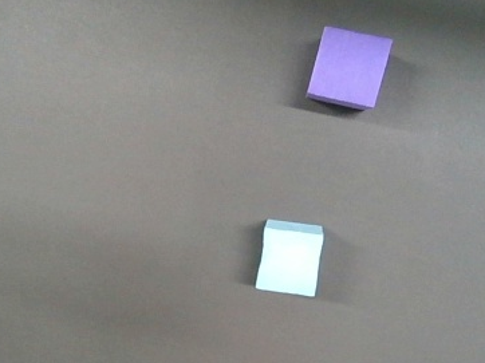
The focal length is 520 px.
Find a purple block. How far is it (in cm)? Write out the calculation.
Pixel: (350, 64)
Edges: (340, 103), (357, 34)
Size in pixels = √((357 - 340)² + (103 - 34)²) = 71 px
Physical size ≈ 6.0 cm
Distance = focal length × physical size / size in pixels = 520 × 6.0 / 71 = 43.9 cm
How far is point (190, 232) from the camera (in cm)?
57.7
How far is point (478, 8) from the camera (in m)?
0.486
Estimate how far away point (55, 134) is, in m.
0.582
